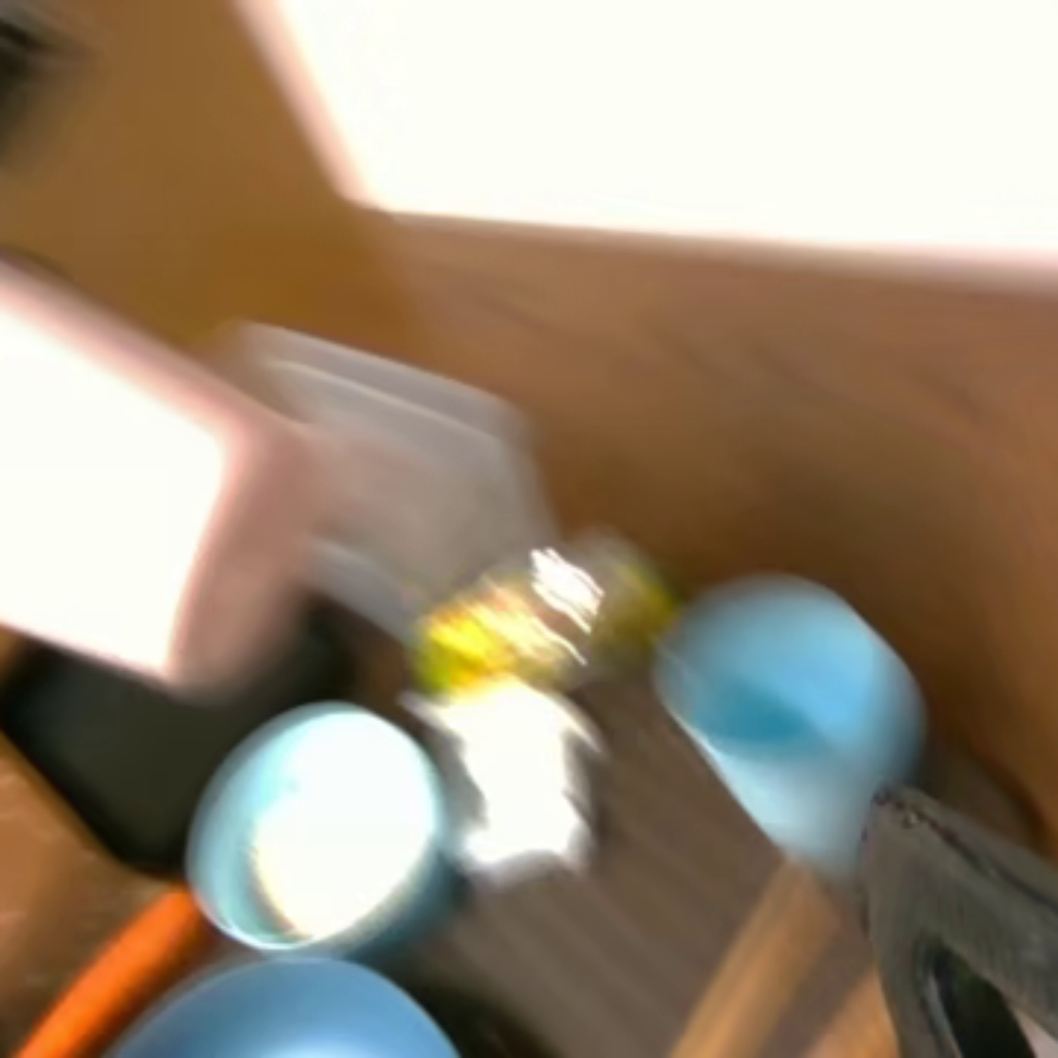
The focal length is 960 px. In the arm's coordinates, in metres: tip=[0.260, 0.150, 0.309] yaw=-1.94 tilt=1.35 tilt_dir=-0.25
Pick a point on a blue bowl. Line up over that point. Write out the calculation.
Blue bowl: pixel (295, 1009)
Where the gripper would land: below the picture
Gap right in the picture ≈ -0.183 m
Gap up in the picture ≈ 0.131 m
Picture right, in the arm's axes = (cos(yaw), sin(yaw)) = (cos(-1.94), sin(-1.94)) = (-0.361, -0.933)
Picture up, in the arm's axes = (-sin(yaw), cos(yaw)) = (0.933, -0.361)
Move = gap right * picture right + gap up * picture up = -0.183 * (-0.361, -0.933) + 0.131 * (0.933, -0.361) = (0.188, 0.123) m
Goal = tip + move = (0.260, 0.150) + (0.188, 0.123) = (0.448, 0.273) m
Length of the move = sqrt(0.188^2 + 0.123^2) = 0.225 m
Lined up before moving (within 0.02 m)? 0.225 >= 0.02, so no
